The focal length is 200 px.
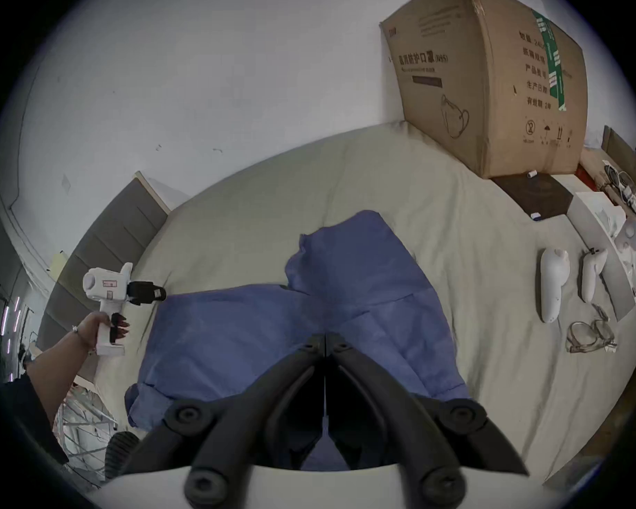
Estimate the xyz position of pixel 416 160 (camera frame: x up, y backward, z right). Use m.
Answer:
(0.258, -0.455, 0.268)

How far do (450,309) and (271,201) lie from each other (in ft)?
1.650

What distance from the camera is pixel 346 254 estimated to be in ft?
1.044

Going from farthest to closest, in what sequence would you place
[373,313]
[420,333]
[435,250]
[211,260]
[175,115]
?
[175,115], [211,260], [435,250], [373,313], [420,333]

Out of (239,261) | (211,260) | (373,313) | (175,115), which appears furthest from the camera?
(175,115)

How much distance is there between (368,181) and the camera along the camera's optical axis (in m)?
0.448

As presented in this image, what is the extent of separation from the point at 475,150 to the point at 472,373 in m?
0.473

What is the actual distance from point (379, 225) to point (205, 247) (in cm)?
48.3

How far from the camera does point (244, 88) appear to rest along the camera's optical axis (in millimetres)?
627

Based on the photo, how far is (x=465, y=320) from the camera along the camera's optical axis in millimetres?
193

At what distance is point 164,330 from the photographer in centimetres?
36.1

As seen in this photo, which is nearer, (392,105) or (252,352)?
(252,352)

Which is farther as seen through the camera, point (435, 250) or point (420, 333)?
point (435, 250)

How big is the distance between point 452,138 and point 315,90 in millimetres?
603

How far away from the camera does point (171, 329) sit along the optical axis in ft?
1.162

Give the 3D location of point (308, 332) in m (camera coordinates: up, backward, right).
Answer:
(-0.107, -0.257, -0.013)

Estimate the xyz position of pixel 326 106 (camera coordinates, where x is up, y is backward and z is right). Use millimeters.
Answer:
(658, -713, 32)

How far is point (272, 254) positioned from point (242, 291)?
0.312ft

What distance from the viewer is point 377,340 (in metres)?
0.217

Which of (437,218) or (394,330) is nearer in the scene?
(394,330)

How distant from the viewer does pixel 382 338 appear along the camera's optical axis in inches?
8.56

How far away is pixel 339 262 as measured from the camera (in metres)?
0.310

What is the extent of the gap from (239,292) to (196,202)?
809 mm
